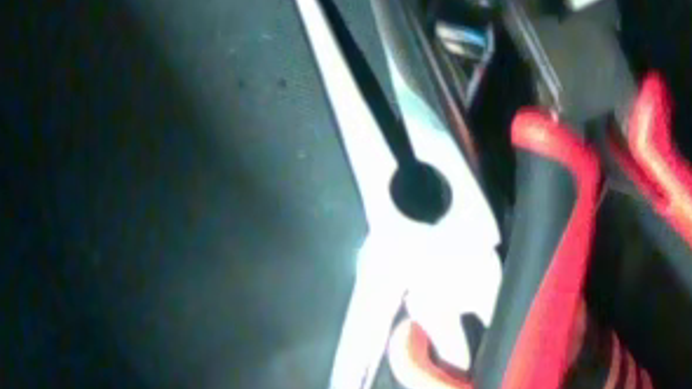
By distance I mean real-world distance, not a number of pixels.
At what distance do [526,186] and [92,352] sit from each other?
0.111 meters

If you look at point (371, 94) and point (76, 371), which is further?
point (76, 371)

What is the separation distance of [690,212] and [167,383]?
123 millimetres

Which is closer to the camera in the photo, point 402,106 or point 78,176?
point 402,106

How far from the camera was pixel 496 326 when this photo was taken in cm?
11.4

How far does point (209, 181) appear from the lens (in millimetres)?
154

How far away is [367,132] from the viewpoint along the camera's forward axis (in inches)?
4.45

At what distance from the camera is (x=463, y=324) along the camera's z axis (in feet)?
0.396

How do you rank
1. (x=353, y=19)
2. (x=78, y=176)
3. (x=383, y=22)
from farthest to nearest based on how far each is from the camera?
(x=78, y=176), (x=353, y=19), (x=383, y=22)

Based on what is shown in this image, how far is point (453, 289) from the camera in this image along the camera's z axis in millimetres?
118

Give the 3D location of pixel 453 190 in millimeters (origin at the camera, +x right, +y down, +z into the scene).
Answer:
(16, -1, 112)

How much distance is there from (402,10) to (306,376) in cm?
9.1

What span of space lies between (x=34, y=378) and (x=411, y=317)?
0.281ft

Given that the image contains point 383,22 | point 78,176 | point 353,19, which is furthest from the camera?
point 78,176

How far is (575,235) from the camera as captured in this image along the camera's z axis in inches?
4.23

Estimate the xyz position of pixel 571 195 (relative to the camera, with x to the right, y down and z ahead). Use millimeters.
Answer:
(32, 0, 106)

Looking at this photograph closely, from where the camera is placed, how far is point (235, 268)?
0.161 metres

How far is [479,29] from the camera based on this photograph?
0.112m

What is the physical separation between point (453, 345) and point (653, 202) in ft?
0.129

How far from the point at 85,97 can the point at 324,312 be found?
2.47 inches

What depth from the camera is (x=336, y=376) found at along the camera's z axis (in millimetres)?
162

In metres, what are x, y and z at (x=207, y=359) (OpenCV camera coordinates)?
(-0.030, 0.036, 0.174)

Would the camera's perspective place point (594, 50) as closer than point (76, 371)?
Yes
